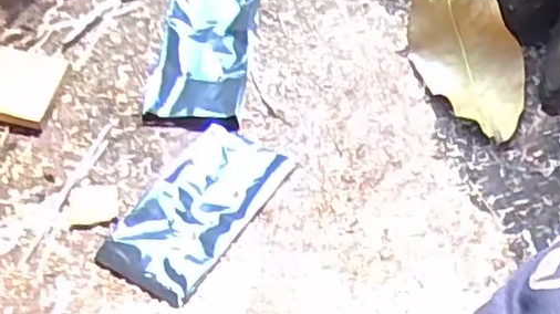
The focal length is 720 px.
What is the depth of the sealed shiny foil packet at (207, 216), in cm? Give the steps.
Opposite edges: (250, 139), (133, 284)
True size ≈ 13.9 cm
Apparent size = √((250 − 133)² + (284 − 139)²) = 186 px
Distance from the camera = focal length × true size / apparent size = 720 × 13.9 / 186 = 53.8 cm
